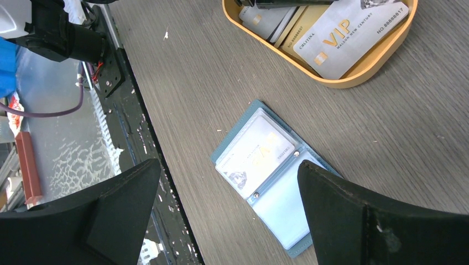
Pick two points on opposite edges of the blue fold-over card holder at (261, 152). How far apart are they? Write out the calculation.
Real span ~ 10.0 cm
Edge pixels: (250, 206), (308, 145)
Span in the image = sqrt((308 - 250)**2 + (206 - 145)**2) = 84 px
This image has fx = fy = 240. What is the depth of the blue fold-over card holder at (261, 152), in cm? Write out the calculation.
Depth = focal length * real span / span in the image = 240 * 10.0 / 84 = 28.6 cm
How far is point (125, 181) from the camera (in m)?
0.104
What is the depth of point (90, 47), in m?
0.444
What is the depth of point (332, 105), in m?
0.248
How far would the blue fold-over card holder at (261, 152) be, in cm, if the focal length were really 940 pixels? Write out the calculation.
Depth = focal length * real span / span in the image = 940 * 10.0 / 84 = 111.9 cm
